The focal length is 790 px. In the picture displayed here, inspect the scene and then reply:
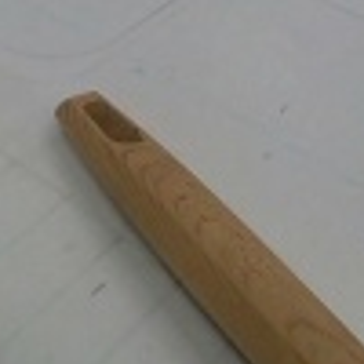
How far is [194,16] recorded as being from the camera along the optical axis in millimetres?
275

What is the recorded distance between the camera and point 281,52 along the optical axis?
0.265m

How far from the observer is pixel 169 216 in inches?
7.64

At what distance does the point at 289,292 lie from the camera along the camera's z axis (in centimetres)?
17.9

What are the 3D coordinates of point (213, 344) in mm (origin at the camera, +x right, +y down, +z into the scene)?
(6, 37, 189)

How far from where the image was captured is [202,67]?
0.256 m

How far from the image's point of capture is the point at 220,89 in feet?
0.820

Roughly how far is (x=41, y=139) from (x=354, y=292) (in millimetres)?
94

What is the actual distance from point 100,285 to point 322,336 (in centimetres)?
5.4

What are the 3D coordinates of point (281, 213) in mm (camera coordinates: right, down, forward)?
(26, 8, 219)

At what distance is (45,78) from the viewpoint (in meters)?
0.245

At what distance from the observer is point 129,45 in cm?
26.0

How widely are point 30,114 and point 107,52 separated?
0.038 metres

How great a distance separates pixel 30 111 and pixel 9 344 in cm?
7.8

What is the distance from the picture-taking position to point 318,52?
267mm

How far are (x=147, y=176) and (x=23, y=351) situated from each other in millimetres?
52

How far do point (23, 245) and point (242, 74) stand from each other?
9.5 centimetres

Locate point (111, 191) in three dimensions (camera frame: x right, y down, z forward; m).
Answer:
(-0.019, 0.002, 0.208)
